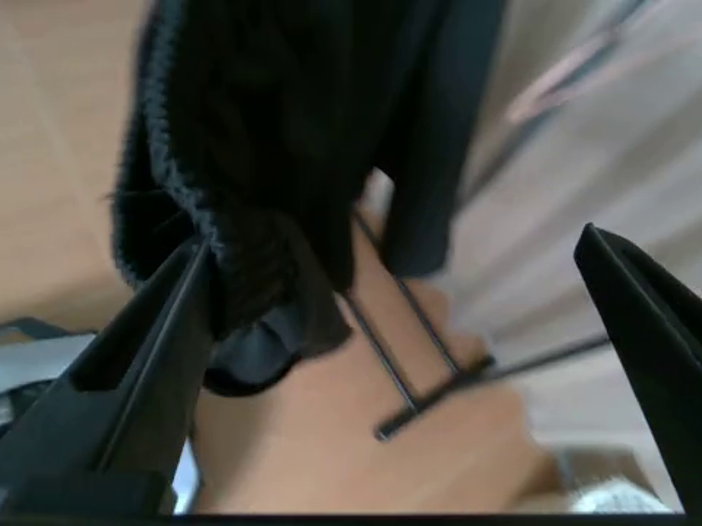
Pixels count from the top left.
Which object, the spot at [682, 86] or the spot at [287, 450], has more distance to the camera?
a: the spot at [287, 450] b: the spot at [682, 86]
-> a
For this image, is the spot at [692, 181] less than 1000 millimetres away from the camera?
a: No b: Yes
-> b
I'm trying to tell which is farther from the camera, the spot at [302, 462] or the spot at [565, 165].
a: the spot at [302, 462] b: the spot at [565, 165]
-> a
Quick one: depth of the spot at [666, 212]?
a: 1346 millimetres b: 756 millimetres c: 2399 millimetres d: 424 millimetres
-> b
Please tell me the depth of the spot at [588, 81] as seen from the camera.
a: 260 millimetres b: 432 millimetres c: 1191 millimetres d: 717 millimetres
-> d
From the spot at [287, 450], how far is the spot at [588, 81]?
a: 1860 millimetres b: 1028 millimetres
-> b
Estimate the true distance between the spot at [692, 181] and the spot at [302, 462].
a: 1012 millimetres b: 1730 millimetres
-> a
